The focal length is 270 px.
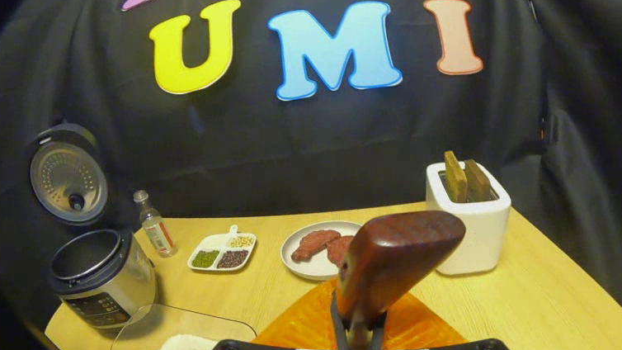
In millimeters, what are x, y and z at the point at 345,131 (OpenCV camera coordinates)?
(99, -144, 770)

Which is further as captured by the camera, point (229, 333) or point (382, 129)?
point (382, 129)

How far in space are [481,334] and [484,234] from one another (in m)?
0.178

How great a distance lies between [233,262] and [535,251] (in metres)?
0.631

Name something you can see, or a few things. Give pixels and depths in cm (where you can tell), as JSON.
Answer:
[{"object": "small divided dish", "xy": [223, 253], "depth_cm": 59.5}, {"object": "wooden table", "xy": [556, 309], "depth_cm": 21.4}, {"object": "little bottle", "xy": [153, 234], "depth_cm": 58.2}, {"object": "white box", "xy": [470, 231]}, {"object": "wooden spoon", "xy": [398, 257], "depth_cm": 7.0}, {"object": "open rice cooker", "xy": [100, 273]}]

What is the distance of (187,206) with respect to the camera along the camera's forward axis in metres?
0.895

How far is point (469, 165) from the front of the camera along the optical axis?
431 millimetres

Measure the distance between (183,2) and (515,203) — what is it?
1.434m

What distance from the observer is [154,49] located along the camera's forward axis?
0.706 meters

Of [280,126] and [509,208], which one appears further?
[280,126]

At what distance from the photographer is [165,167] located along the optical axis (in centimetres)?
85.4

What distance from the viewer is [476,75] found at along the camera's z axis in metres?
0.681

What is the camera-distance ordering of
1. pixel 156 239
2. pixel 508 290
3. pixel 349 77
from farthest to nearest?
1. pixel 349 77
2. pixel 156 239
3. pixel 508 290

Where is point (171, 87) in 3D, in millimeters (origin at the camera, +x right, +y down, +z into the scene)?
(-477, -311, 750)

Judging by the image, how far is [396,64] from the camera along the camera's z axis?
0.696 metres

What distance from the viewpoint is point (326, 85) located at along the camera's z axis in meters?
0.731

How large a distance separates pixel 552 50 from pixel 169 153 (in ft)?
4.618

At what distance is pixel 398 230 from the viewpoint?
0.073 m
